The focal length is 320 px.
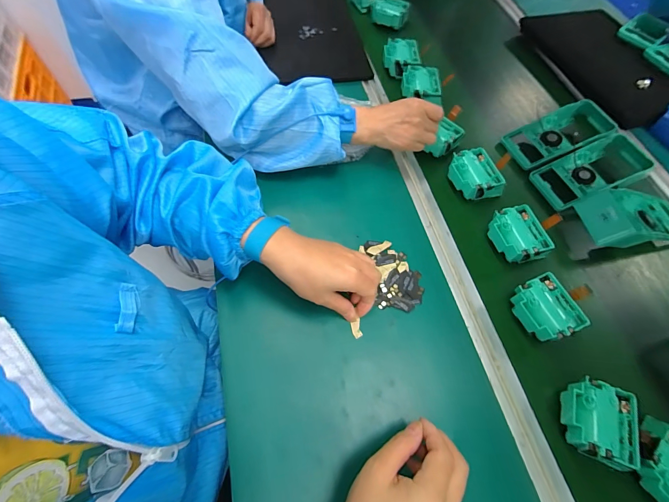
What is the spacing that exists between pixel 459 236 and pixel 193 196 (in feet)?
1.257

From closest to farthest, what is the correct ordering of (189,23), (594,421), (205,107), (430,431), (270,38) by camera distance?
1. (430,431)
2. (594,421)
3. (189,23)
4. (205,107)
5. (270,38)

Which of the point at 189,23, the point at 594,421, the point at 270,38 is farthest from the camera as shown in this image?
the point at 270,38

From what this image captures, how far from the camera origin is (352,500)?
0.263 metres

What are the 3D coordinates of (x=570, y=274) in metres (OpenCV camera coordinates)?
(0.348, 0.035, 0.472)

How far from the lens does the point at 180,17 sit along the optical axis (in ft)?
1.213

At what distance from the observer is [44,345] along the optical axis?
203 mm

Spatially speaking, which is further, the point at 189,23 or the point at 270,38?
the point at 270,38

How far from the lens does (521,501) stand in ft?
1.066

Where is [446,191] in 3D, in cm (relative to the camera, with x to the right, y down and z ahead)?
(18.3, -9.7, 52.4)

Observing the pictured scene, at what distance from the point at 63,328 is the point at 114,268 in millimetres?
53

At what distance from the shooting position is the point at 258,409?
1.208ft

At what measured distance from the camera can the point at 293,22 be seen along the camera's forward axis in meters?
0.689

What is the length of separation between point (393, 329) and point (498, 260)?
197 millimetres

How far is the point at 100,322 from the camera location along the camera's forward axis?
23.8 centimetres

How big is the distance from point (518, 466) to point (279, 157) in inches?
18.77

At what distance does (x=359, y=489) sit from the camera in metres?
0.266

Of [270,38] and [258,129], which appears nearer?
[258,129]

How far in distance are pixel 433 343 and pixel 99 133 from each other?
0.421 m

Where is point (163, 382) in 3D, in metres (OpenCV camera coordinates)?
(-0.142, 0.109, 0.266)

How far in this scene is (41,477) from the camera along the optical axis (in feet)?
0.635

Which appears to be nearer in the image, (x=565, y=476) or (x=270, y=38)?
(x=565, y=476)

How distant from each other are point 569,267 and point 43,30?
5.856 feet
